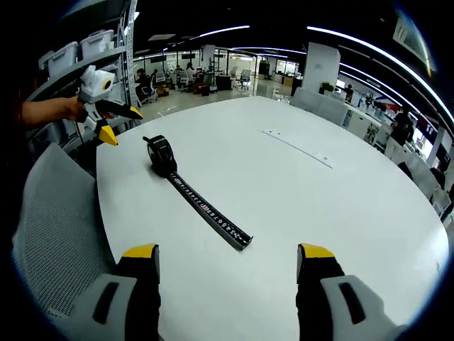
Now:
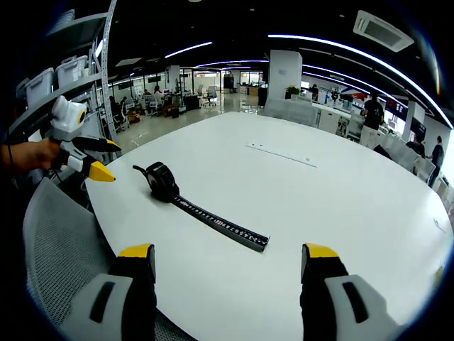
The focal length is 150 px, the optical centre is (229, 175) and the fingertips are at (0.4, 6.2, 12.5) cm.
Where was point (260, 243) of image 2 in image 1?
[240, 241]
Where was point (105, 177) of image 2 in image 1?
[109, 140]
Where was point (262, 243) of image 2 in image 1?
[242, 241]
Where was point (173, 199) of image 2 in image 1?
[169, 175]
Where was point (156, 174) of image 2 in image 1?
[154, 147]
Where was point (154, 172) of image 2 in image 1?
[153, 144]
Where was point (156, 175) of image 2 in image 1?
[154, 147]
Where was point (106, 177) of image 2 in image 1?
[110, 141]
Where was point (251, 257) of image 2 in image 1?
[227, 254]
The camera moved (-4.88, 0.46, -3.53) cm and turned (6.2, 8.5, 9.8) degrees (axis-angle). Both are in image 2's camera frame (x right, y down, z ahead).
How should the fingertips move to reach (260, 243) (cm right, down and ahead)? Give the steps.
In image 1: (240, 241)
Lens distortion: small
Corrected for the turn = (240, 241) rotated by (-6.2, -8.5, -9.8) degrees = (231, 260)
Shift in x = 231 - 260 = -29 px
Pixels from centre = 231 - 229 = 2 px
Depth = (focal length * move right - pixels from centre * move ahead) / shift = (150 * (-4.88) - 2 * (-3.53)) / (-29) = (-732 - (-7.06)) / (-29) = -724.94 / (-29) = 25.0 cm
Right of the camera ≈ 5.6 cm
Down from the camera ≈ 12.5 cm
From the fingertips = (right, down, depth) - fingertips = (5.6, 12.5, 25.0) - (0.4, 6.2, 12.5) = (5.2, 6.3, 12.5) cm
Between the fingers? no
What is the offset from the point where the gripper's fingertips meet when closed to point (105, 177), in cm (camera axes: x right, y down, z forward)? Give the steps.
In image 1: (109, 140)
Lens distortion: too large to triangulate
Estimated depth ≈ 18.3 cm
Right of the camera ≈ -20.4 cm
Down from the camera ≈ 0.3 cm
From the fingertips = (right, down, depth) - fingertips = (-20.4, 0.3, 18.3) - (0.4, 6.2, 12.5) = (-20.8, -5.9, 5.8) cm
Between the fingers? no
